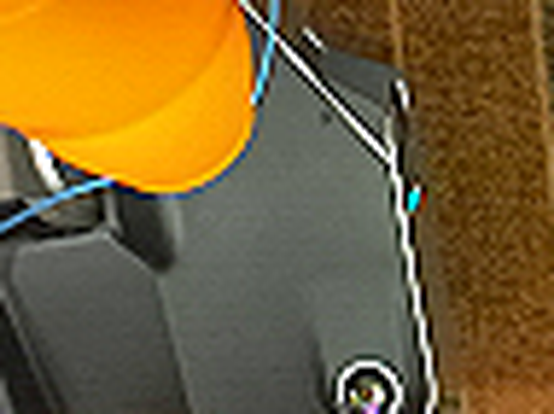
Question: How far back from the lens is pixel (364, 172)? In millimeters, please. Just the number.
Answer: 422

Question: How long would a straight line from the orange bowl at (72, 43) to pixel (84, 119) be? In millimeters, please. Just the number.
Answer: 29

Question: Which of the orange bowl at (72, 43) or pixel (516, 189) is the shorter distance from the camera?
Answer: orange bowl at (72, 43)

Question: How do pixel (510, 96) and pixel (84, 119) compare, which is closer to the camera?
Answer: pixel (84, 119)

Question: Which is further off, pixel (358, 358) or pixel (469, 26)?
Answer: pixel (469, 26)

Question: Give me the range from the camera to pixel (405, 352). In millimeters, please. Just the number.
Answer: 442

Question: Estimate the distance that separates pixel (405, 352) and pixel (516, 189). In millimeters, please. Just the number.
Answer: 316

